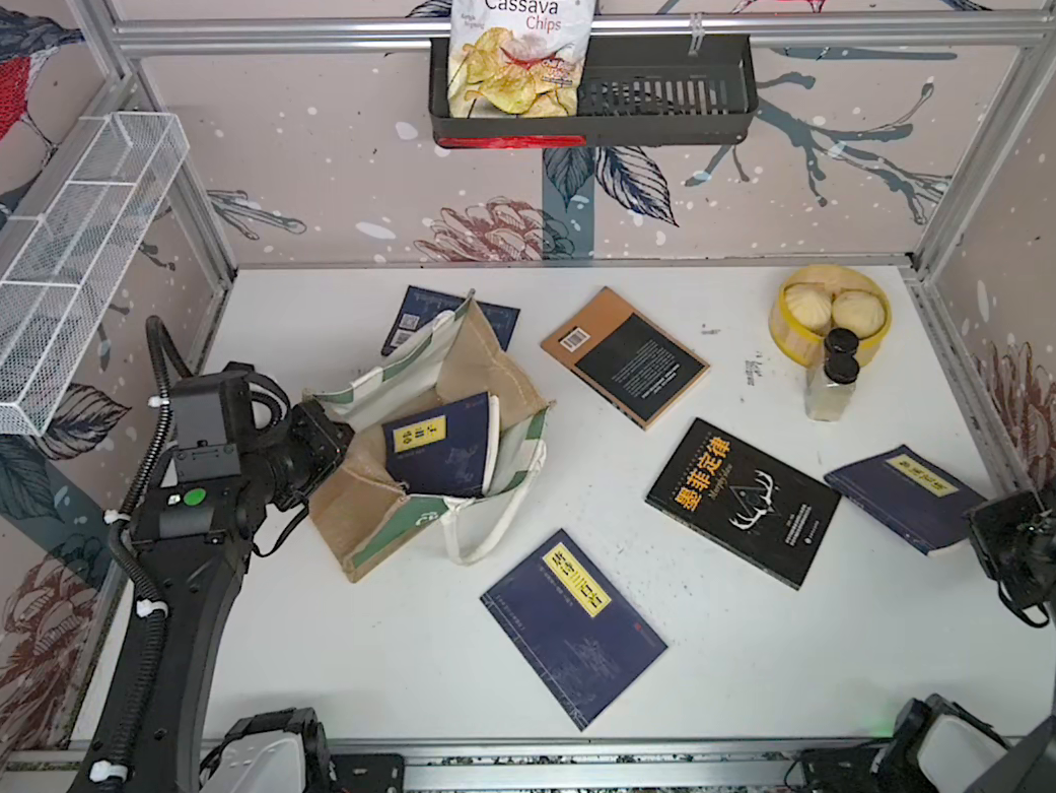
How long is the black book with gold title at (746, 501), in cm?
21.1
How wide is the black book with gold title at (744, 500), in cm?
14.4
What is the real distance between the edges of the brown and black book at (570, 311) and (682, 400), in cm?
21.9
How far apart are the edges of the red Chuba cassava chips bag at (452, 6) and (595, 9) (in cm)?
16.9
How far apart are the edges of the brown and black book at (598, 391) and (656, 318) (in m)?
0.157
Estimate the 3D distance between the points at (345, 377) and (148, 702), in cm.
38.9
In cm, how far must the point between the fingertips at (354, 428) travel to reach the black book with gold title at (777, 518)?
53.1
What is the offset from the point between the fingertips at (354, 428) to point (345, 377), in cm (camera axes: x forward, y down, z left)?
-2.3, -5.8, 0.4
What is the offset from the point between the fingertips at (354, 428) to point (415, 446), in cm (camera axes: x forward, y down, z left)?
15.7, 4.4, -4.0
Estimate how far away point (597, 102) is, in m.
1.074
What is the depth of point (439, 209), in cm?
120.6
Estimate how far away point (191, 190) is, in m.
1.139
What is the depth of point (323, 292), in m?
1.208
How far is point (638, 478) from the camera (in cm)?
98.3
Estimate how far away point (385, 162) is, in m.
1.135
